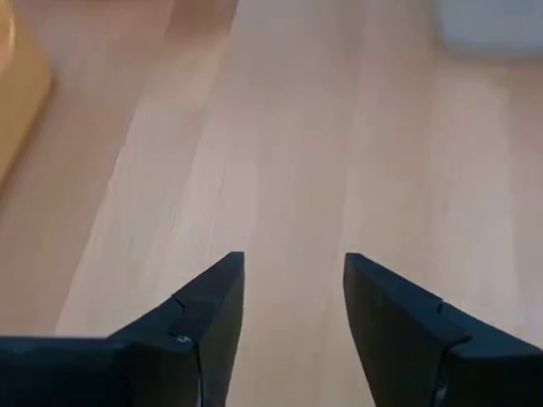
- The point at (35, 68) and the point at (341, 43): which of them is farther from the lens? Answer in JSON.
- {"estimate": "point at (341, 43)"}
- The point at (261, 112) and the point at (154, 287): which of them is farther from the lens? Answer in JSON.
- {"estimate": "point at (261, 112)"}
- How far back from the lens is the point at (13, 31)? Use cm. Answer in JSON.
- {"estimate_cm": 18.8}
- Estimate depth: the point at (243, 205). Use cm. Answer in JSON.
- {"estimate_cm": 21.1}
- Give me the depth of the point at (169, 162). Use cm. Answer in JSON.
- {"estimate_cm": 22.0}
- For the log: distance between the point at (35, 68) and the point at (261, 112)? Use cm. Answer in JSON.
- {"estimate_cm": 14.0}
